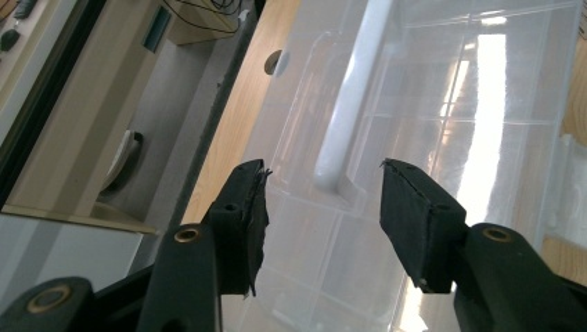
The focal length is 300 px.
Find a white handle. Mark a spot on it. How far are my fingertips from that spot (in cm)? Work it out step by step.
Where the fingertips would meet: pixel (319, 185), depth: about 11.4 cm
White handle: pixel (353, 90), depth: about 14.4 cm
Ahead = object depth - fingertip depth = 14.4 - 11.4 = 3.0 cm
Right of the fingertips: about 1.9 cm
Down from the fingertips: about -4.3 cm
Distance = sqrt(ahead^2 + right^2 + down^2) = sqrt(3.0^2 + 1.9^2 + (-4.3)^2) = 5.6 cm
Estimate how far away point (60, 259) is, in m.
1.173
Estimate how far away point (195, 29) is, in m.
1.734
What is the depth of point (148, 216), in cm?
157.2
